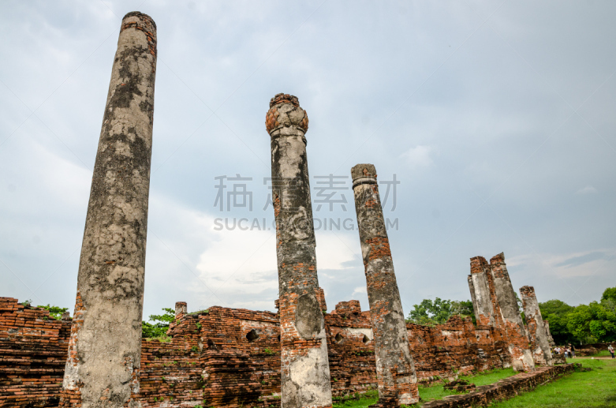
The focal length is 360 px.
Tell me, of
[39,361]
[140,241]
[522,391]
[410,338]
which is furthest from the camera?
[410,338]

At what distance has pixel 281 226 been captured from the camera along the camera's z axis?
21.3 ft

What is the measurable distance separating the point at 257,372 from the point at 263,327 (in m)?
1.49

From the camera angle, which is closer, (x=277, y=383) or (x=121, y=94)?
(x=121, y=94)

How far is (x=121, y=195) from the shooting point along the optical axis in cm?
408

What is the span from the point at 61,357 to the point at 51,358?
16 centimetres

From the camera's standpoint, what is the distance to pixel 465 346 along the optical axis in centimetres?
1824

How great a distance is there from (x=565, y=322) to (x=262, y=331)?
41649 millimetres

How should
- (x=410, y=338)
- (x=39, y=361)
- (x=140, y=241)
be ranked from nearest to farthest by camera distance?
1. (x=140, y=241)
2. (x=39, y=361)
3. (x=410, y=338)

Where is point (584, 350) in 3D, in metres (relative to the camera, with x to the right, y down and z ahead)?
(22.86, 12.11, 29.58)

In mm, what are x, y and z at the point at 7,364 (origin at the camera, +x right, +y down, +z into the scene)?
(-4921, 2622, 5813)

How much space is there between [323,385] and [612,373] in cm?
1538

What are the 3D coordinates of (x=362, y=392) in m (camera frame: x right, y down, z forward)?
(1.80, 6.25, 11.83)

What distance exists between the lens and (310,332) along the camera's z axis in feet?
18.9

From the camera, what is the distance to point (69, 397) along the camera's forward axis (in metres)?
3.33

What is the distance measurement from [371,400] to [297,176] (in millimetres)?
8157

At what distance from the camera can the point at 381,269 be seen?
995cm

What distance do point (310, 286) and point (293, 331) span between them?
754mm

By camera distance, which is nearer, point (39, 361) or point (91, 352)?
point (91, 352)

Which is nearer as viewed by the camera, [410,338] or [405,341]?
[405,341]

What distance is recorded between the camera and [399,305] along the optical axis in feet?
31.8

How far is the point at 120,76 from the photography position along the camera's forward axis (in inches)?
187

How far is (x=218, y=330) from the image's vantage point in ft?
31.2
